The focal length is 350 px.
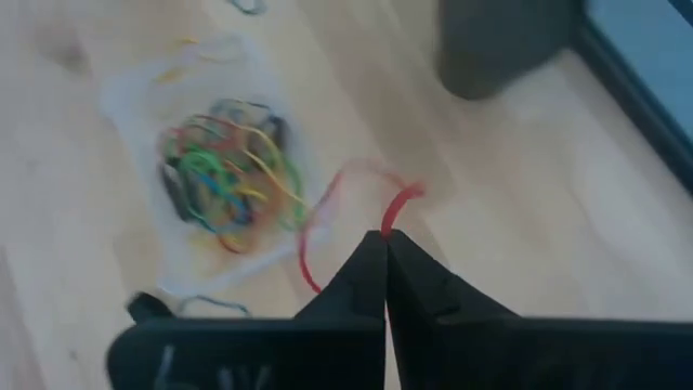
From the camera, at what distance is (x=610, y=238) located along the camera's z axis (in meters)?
0.334

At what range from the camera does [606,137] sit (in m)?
0.357

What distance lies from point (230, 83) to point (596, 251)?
40.7cm

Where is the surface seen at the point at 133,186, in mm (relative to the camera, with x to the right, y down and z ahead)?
(-215, -9, 355)

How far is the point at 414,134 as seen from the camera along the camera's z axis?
1.190 ft

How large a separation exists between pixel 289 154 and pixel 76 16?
0.307 metres

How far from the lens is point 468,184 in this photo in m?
0.349

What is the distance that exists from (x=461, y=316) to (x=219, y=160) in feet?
1.046

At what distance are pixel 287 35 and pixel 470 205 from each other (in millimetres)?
271

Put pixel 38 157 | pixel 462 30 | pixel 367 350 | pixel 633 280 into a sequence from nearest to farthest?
pixel 367 350, pixel 462 30, pixel 633 280, pixel 38 157

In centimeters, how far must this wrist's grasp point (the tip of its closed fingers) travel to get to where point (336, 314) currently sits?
5.2

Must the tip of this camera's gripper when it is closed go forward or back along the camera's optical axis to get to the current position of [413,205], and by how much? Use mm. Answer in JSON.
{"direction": "forward", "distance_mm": 237}

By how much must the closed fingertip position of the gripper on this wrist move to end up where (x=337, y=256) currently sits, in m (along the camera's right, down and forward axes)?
(-0.018, 0.039, 0.226)

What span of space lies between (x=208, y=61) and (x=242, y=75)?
4.3cm

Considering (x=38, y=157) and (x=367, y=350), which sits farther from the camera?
(x=38, y=157)

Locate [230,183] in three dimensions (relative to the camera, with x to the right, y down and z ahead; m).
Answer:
(-0.107, -0.011, 0.327)

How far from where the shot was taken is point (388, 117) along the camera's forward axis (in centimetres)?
36.8

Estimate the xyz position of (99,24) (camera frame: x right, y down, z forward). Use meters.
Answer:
(-0.283, -0.197, 0.400)

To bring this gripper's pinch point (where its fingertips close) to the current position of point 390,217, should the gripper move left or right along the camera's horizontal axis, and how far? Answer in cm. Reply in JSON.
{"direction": "right", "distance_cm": 3.2}

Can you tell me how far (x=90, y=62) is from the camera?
389 mm

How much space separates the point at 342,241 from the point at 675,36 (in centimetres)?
41.8

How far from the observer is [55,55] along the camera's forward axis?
1.284 feet

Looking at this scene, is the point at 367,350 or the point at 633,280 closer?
the point at 367,350

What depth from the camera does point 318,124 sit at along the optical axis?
36.8 cm

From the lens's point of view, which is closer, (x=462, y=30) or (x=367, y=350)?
(x=367, y=350)

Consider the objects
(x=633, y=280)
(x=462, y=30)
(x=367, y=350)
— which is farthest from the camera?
(x=633, y=280)

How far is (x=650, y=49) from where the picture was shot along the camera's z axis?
1.218 feet
